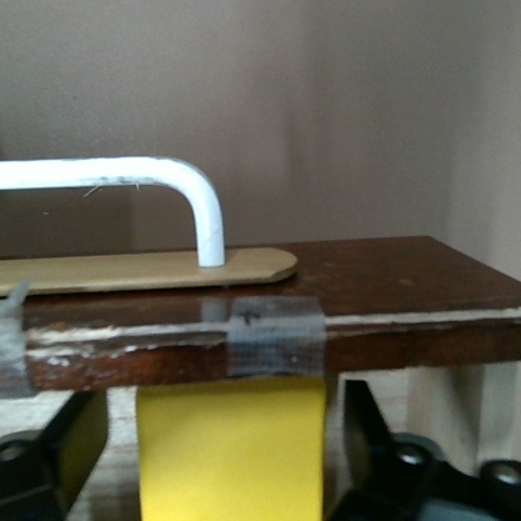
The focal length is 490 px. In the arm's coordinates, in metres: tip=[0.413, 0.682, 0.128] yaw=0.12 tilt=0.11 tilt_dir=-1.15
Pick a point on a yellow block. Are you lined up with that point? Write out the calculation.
Yellow block: pixel (229, 449)
Going straight down, the gripper lands at: (229, 399)
Gap right in the image ≈ 0.001 m
Gap up in the image ≈ 0.005 m, after correcting for the viewing angle (in raw pixels, the point is below the landing spot)
Image right, in the arm's axes = (cos(yaw), sin(yaw)) = (cos(0.12), sin(0.12)) = (0.993, 0.120)
Image up, in the arm's axes = (-sin(yaw), cos(yaw)) = (-0.120, 0.993)
Move = gap right · image right + gap up · image up = 0.001 · (0.993, 0.120) + 0.005 · (-0.120, 0.993) = (0.000, 0.005) m
New position = tip + move = (0.413, 0.682) + (0.000, 0.005) = (0.413, 0.687) m
Distance to move = √(0.000² + 0.005²) = 0.005 m
Lined up (within 0.02 m)? 0.005 < 0.02, so yes
